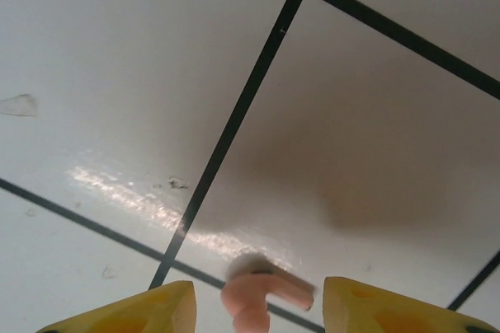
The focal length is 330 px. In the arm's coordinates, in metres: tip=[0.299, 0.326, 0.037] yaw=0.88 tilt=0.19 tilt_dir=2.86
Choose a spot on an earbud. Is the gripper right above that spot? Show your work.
Earbud: at (250, 302)
Spot straight below the gripper: (262, 254)
Offset right in the image ≈ -0.003 m
Offset up in the image ≈ -0.012 m
Image right, in the arm's axes = (cos(yaw), sin(yaw)) = (cos(0.88), sin(0.88)) = (0.637, 0.771)
Image up, in the arm's axes = (-sin(yaw), cos(yaw)) = (-0.771, 0.637)
Move = offset right × image right + offset up × image up = -0.003 × (0.637, 0.771) + (-0.012) × (-0.771, 0.637) = (0.007, -0.010) m
Goal = tip + move = (0.299, 0.326) + (0.007, -0.010) = (0.306, 0.316) m
Distance to move = √(0.007² + (-0.010)²) = 0.012 m
Lined up (within 0.02 m)? 0.012 < 0.02, so yes
